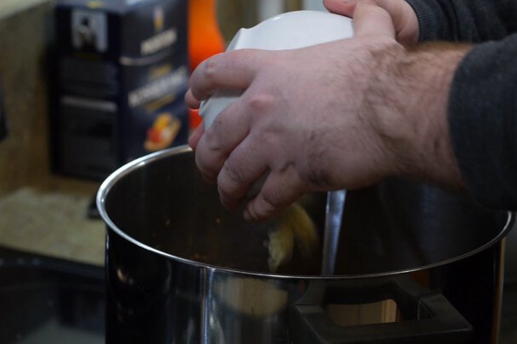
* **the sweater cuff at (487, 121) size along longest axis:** 10 cm
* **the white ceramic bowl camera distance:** 99 cm
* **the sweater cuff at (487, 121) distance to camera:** 88 cm
